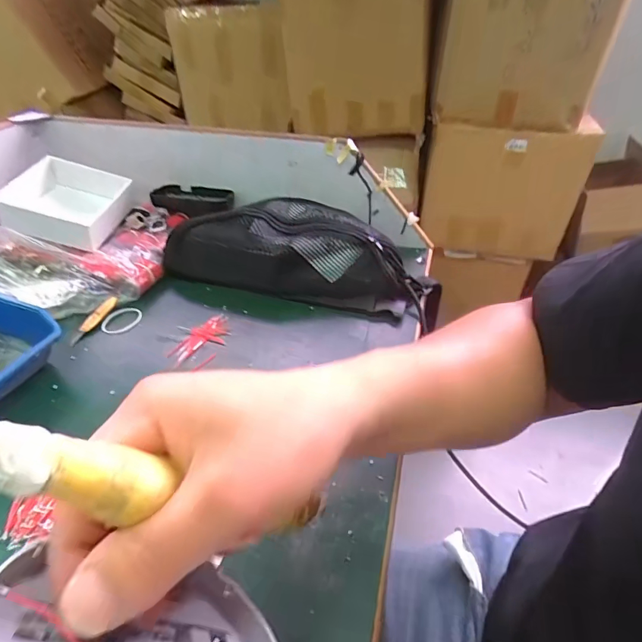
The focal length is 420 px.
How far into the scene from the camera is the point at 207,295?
20.07 inches

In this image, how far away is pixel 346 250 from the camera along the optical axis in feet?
1.60

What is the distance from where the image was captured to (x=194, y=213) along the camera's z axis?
592 mm

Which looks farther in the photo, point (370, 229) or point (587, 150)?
point (587, 150)

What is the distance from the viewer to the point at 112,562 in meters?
0.13

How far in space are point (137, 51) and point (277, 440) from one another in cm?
163.3

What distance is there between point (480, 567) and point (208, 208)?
0.53 metres

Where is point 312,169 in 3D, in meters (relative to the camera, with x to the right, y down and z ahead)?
(-0.010, -0.196, 0.547)

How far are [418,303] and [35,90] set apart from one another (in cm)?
164.9

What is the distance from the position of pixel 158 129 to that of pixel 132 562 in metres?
0.57

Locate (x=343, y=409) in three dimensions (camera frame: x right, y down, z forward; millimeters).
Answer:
(10, 39, 188)

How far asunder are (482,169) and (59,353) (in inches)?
40.95

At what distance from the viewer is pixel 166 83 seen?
139.8cm

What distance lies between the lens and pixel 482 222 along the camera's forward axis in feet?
4.28

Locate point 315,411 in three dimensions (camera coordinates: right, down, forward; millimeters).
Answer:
(-2, 39, 183)

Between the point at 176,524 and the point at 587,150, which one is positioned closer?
the point at 176,524

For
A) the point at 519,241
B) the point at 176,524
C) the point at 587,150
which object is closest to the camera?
the point at 176,524

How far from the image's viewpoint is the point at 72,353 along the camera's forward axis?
0.43 metres

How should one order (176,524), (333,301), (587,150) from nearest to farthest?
1. (176,524)
2. (333,301)
3. (587,150)

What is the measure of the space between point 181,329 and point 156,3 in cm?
124.2

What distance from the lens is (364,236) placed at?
0.49m

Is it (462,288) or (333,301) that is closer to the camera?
(333,301)

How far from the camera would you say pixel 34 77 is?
1412 millimetres
